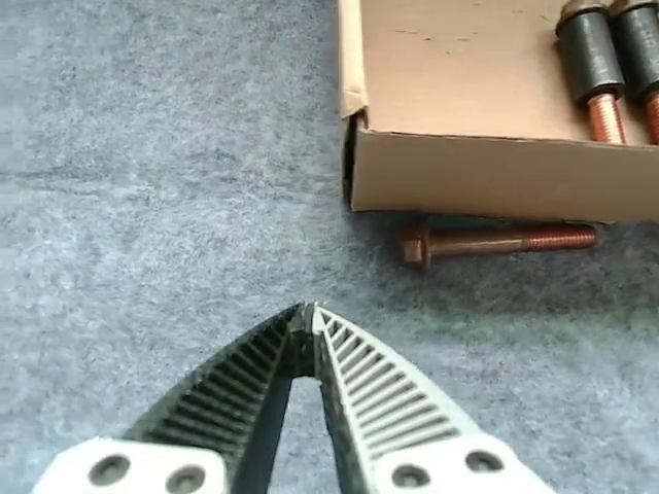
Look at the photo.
Pixel (462, 174) and pixel (220, 242) differ in depth, and the closer of them is pixel (462, 174).
Looking at pixel (432, 440) and pixel (78, 31), the one further back is pixel (78, 31).
The depth at pixel (527, 258) is one hundred sixty-three millimetres.
Pixel (160, 103) lies at roughly one hundred seventy-two millimetres from the camera.
Looking through the camera, pixel (373, 73) is about one hundred seventy-five millimetres away.
Pixel (462, 174) and pixel (78, 31) are one hundred fifty-four millimetres apart.
